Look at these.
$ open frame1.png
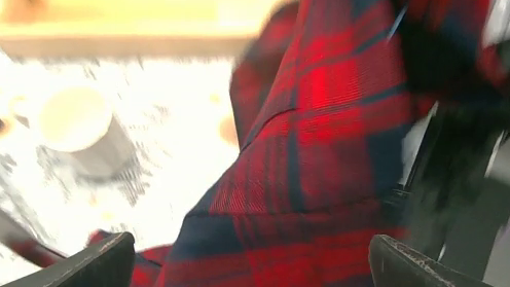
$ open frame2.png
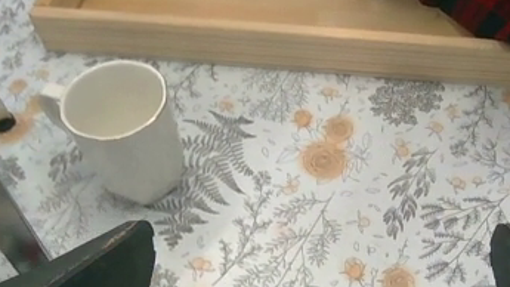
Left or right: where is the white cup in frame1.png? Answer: left
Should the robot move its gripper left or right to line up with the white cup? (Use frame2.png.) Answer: left
